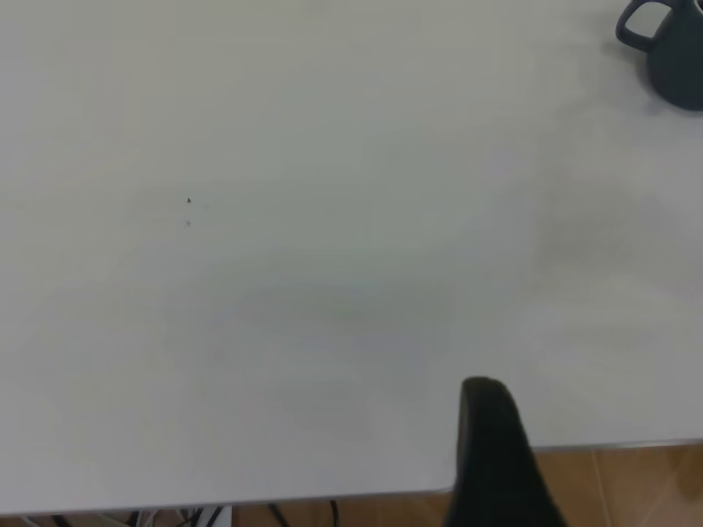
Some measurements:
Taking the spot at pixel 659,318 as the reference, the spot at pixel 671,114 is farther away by 8.5 cm.
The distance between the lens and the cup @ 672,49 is 53.6 cm.
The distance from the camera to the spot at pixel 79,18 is 63.0 cm.
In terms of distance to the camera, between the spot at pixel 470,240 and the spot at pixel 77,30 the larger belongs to the spot at pixel 77,30.
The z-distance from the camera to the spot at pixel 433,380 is 48.1 cm.
